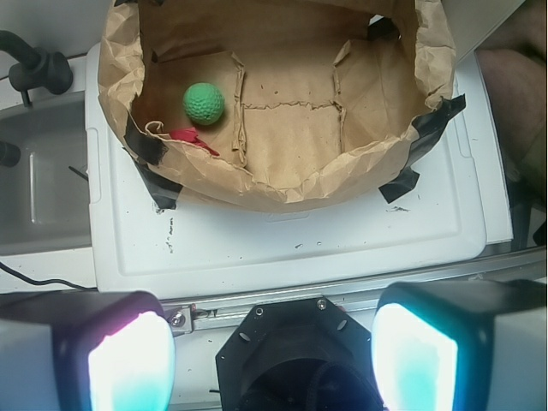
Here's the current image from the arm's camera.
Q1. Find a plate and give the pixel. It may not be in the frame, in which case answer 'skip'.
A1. skip

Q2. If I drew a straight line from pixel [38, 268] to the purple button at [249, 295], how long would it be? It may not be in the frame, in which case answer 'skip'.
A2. skip

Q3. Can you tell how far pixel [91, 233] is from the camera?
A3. 30.7cm

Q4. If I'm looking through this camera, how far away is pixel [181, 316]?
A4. 28.1cm

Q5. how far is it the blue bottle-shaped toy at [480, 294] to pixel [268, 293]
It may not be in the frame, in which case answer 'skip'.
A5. skip

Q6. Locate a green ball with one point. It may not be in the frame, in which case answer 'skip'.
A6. [205, 103]

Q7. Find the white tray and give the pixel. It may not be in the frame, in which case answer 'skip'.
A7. [282, 248]

